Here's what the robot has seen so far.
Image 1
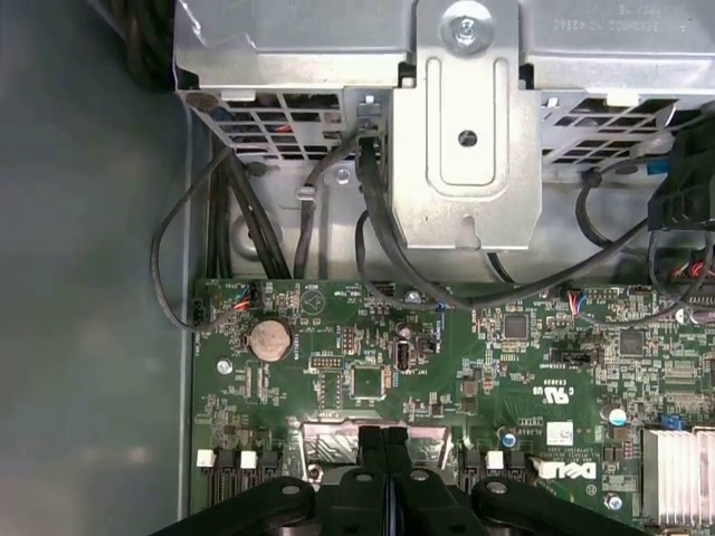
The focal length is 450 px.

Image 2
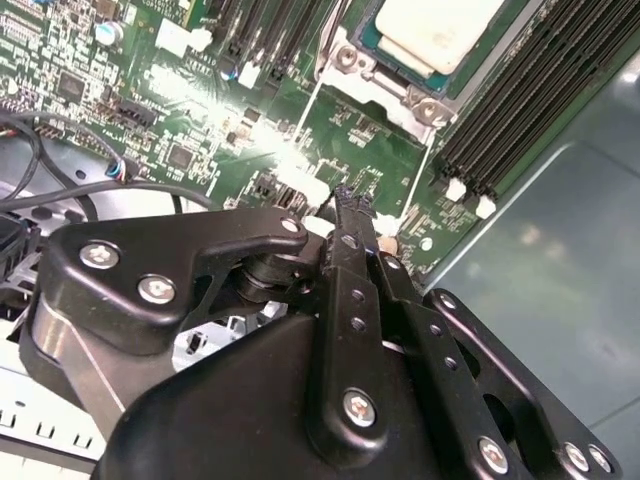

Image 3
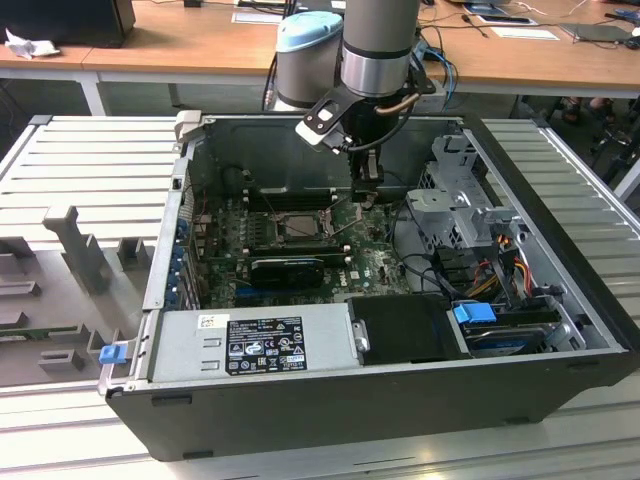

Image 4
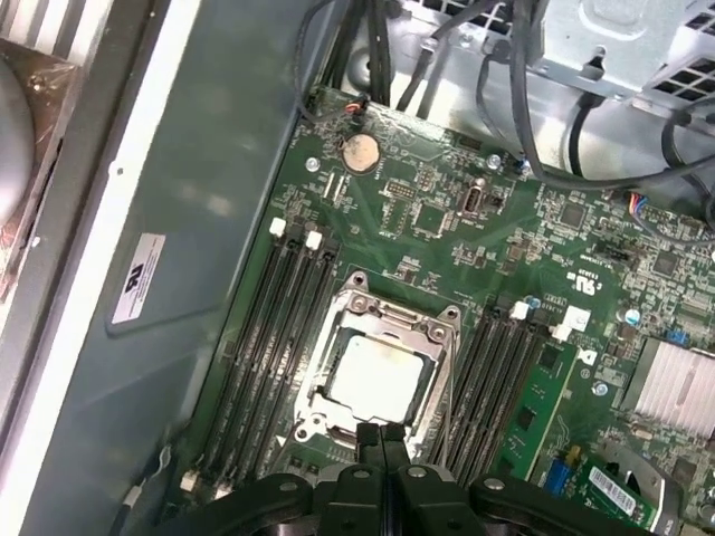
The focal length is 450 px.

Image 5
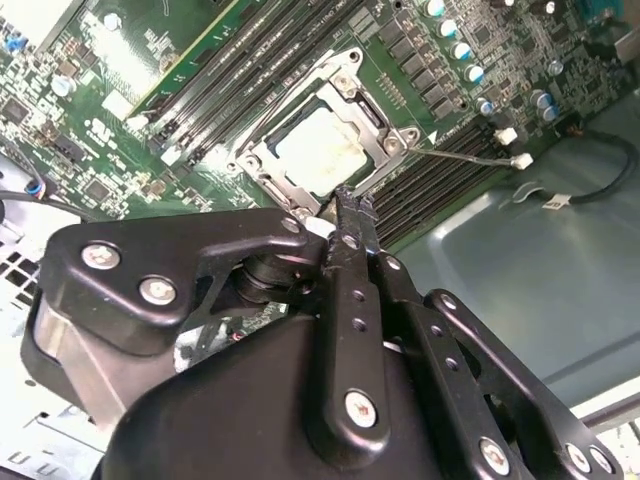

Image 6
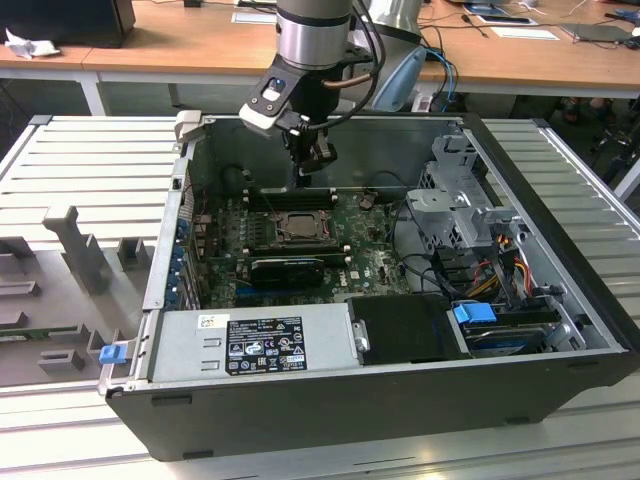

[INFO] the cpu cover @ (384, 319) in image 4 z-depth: 9.6in.
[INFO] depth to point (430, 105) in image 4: 10.3in.
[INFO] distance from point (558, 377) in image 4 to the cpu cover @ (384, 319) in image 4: 3.6in.
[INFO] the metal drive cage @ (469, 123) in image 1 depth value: 5.6in.
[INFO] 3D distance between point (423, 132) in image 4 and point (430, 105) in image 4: 1.0in.
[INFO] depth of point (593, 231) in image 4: 9.7in.
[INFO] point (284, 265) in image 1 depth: 9.3in.
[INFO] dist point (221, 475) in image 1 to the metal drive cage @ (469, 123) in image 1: 7.6in.
